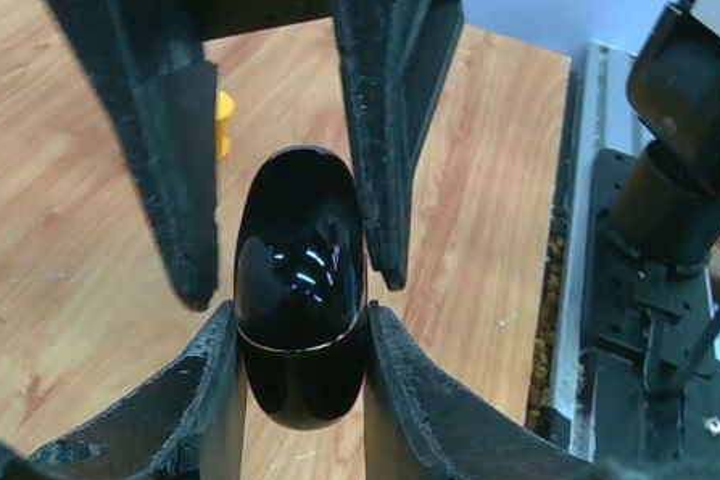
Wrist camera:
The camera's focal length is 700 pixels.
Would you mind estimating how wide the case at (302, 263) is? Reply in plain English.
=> The real-world width of the case at (302, 263) is close to 0.022 meters.
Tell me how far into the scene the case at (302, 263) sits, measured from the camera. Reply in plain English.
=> The camera is separated from the case at (302, 263) by 0.117 meters.
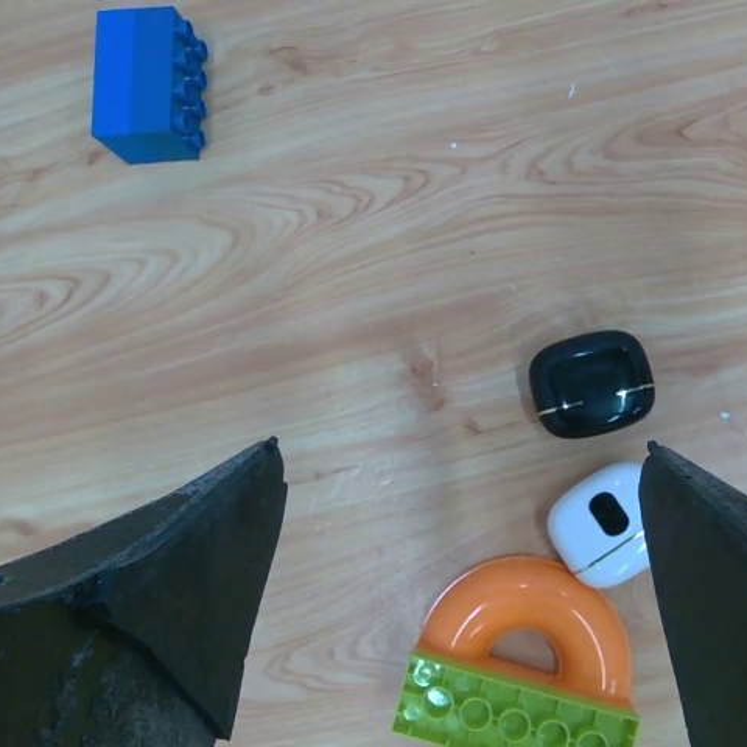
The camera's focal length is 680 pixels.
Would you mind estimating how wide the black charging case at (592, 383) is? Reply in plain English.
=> The real-world width of the black charging case at (592, 383) is close to 0.053 meters.
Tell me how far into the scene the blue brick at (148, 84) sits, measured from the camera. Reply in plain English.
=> The camera is separated from the blue brick at (148, 84) by 0.313 meters.
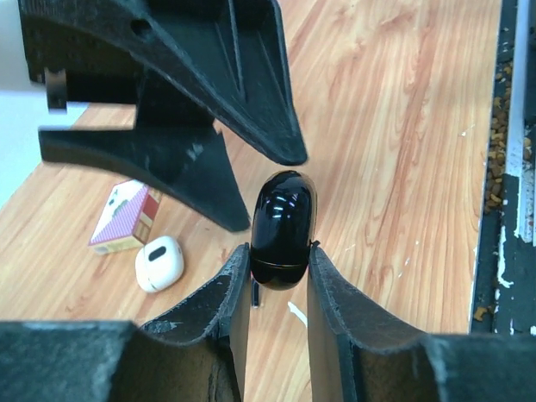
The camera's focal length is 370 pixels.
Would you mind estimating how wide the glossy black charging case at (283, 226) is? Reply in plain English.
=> The real-world width of the glossy black charging case at (283, 226) is close to 0.022 meters.
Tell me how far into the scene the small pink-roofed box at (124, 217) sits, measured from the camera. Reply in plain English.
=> The camera is separated from the small pink-roofed box at (124, 217) by 0.405 meters.
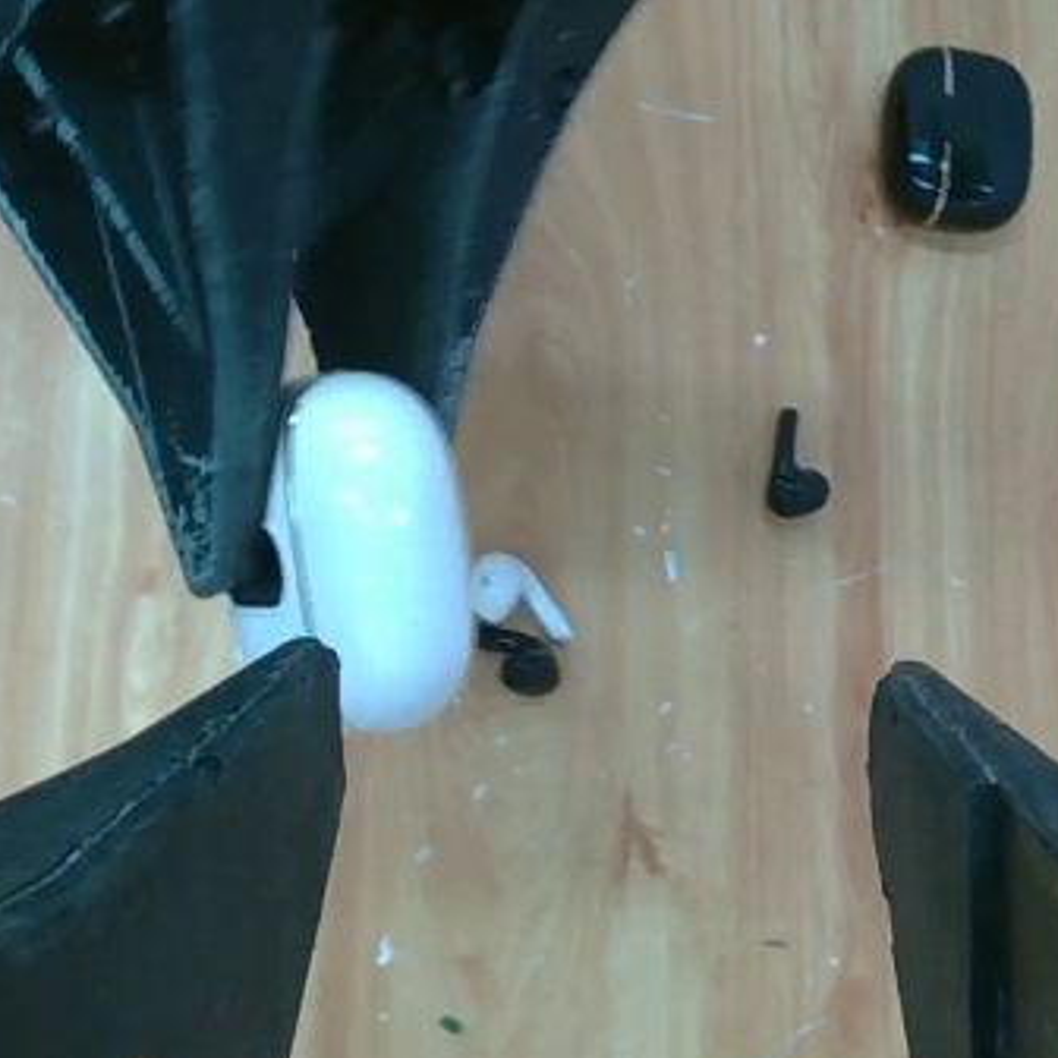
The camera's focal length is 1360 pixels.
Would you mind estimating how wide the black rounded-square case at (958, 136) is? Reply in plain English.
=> The real-world width of the black rounded-square case at (958, 136) is close to 0.043 meters.
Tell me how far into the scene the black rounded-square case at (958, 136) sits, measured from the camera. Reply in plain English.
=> The camera is separated from the black rounded-square case at (958, 136) by 0.382 meters.
